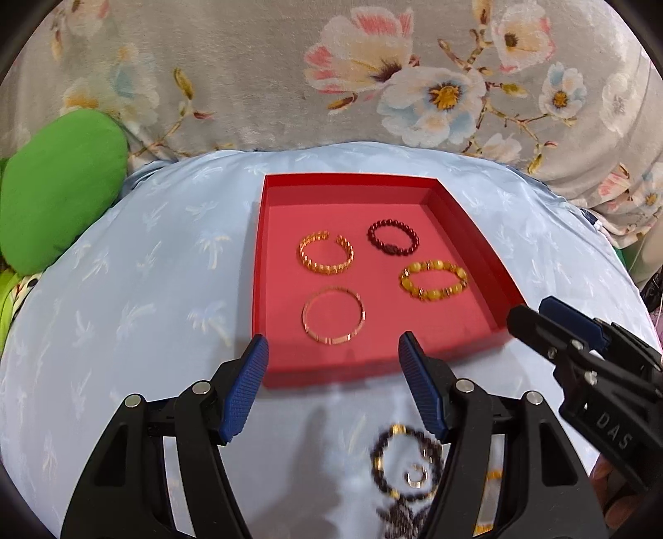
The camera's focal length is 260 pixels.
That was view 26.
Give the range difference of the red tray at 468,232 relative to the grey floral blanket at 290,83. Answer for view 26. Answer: Looks like -6.8 cm.
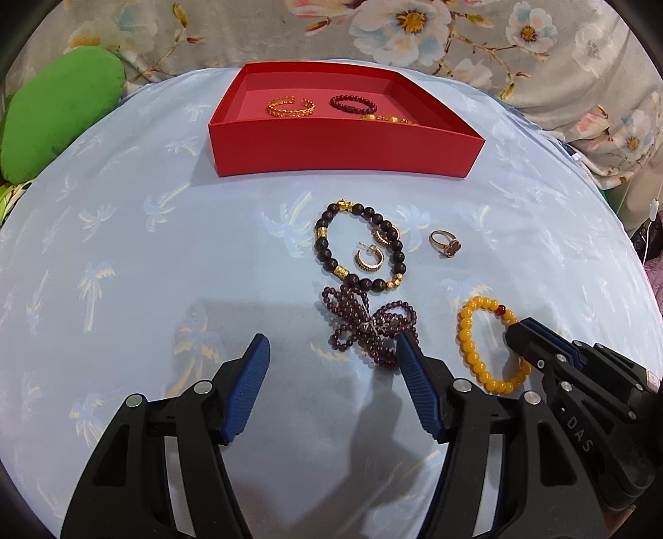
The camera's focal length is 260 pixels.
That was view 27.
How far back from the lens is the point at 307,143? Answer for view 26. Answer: Roughly 46.0 cm.
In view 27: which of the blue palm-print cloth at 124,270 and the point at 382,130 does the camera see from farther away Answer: I'd go with the point at 382,130.
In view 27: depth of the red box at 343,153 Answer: Maybe 18.6 cm.
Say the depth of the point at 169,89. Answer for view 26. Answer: The point at 169,89 sits about 29.6 cm away.
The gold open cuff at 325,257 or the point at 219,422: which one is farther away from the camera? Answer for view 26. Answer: the gold open cuff at 325,257
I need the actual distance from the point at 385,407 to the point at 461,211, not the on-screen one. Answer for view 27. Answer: Somewhere around 16.8 cm.
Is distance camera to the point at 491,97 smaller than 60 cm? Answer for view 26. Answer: Yes.
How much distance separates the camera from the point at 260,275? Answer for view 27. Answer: The depth is 14.4 cm.
